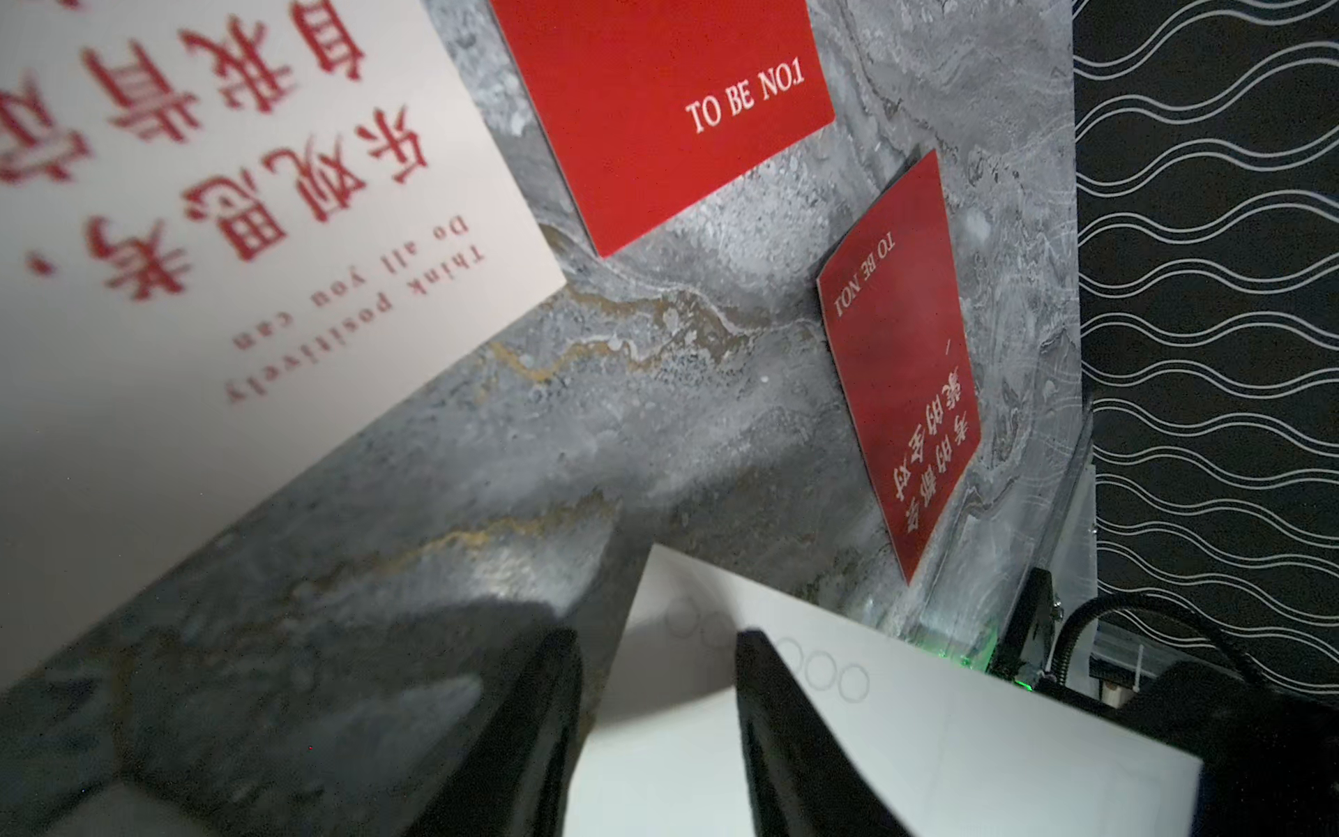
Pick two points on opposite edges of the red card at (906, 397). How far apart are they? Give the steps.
Actual size: about 13.4 cm
Endpoints: (874, 204), (929, 535)
Apparent size = sqrt((929 - 874)^2 + (535 - 204)^2) = 336 px
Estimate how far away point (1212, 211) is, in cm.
33.7
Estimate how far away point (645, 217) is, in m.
0.098
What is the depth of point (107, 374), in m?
0.053
